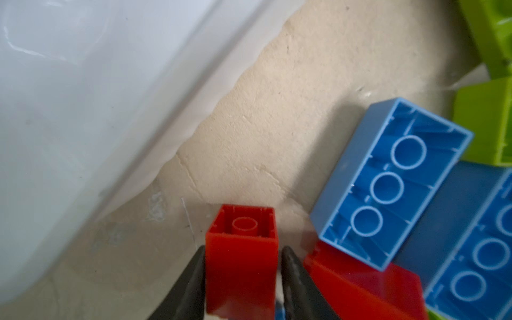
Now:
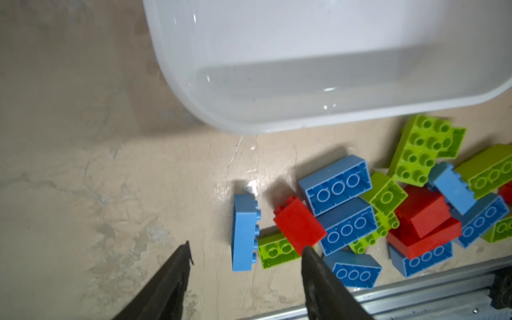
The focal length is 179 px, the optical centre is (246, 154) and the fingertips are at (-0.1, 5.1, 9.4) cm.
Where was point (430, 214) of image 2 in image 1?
out of view
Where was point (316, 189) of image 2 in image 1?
[344, 215]
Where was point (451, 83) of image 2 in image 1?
out of view
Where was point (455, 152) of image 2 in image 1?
out of view
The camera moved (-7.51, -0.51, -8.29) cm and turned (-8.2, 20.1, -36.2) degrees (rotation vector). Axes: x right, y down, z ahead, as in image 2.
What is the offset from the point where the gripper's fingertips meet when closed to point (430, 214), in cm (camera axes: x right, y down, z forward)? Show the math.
In image 1: out of view, so can't triangulate
Depth by eye ≈ 18.7 cm
Right of the camera ≈ 19.4 cm
Down from the camera ≈ 5.8 cm
From the fingertips = (right, down, depth) - fingertips = (19.4, 5.8, 18.7) - (-0.1, 5.1, 9.4) = (19.5, 0.7, 9.3) cm
If I closed now, would that point be between the fingertips? no
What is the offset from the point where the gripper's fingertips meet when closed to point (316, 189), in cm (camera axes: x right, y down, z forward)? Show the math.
In image 1: (344, 215)
Lens distortion: small
With the camera's turn undone = (344, 215) rotated by (8.2, -20.1, 36.2) degrees = (235, 207)
Shift in x = 235 - 316 = -81 px
Pixels from centre = 235 - 246 = -11 px
Depth = (focal length × move right - pixels from centre × move ahead) / shift = (179 × (-7.51) - (-11) × (-8.29)) / (-81) = (-1344.29 - 91.19) / (-81) = -1435.48 / (-81) = 17.7 cm
Right of the camera ≈ 6.9 cm
Down from the camera ≈ 3.2 cm
From the fingertips = (right, down, depth) - fingertips = (6.9, 3.2, 17.7) - (-0.1, 5.1, 9.4) = (7.0, -1.9, 8.3) cm
If I closed now, would that point be between the fingertips? no
